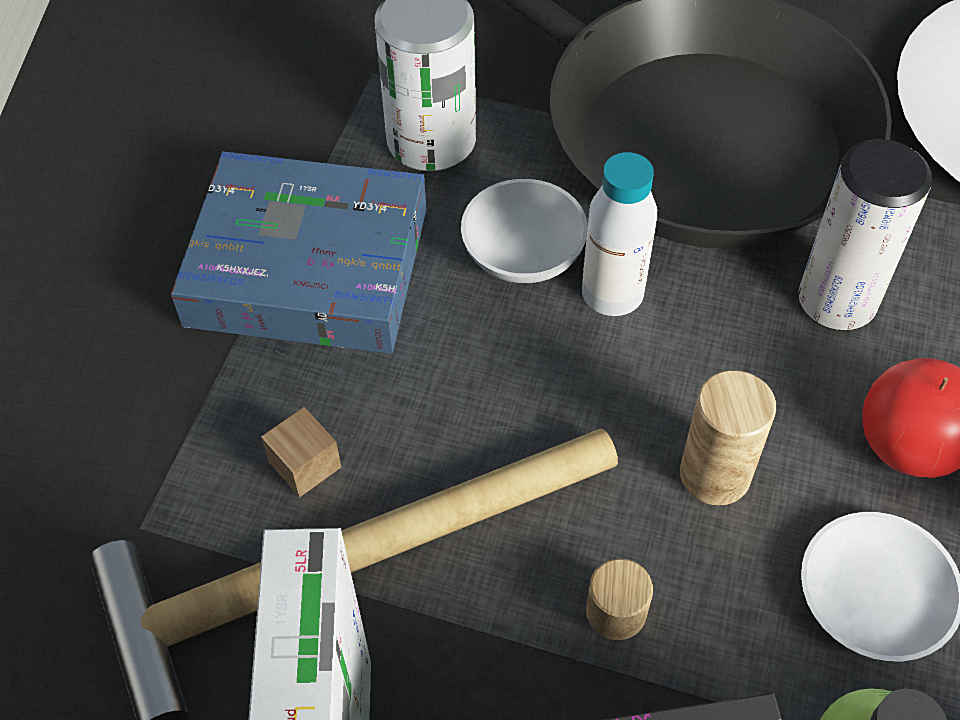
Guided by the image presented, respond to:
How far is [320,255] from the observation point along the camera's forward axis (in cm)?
83.8

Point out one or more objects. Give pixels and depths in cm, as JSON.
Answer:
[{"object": "cylinder", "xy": [619, 599], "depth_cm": 70.6}, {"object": "bottle", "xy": [620, 236], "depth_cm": 78.6}]

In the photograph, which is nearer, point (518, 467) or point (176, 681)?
point (176, 681)

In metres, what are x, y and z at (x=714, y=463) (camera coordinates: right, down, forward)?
(0.136, 0.060, 0.737)

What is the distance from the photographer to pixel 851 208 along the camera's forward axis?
2.473ft

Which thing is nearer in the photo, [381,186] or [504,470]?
[504,470]

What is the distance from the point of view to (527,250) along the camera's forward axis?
88.3cm

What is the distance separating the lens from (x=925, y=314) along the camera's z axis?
2.805 feet

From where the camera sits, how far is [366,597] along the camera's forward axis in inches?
29.44

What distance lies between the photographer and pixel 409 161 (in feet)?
3.02

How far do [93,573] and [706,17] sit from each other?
0.60 m

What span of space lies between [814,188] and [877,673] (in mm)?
356

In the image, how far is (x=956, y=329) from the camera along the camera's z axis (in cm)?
84.8

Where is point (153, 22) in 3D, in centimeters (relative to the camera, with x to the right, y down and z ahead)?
(-26.1, -27.0, 101.9)

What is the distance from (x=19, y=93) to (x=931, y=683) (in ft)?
2.51

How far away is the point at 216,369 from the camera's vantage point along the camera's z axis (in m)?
0.84

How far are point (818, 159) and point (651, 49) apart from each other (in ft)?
0.51
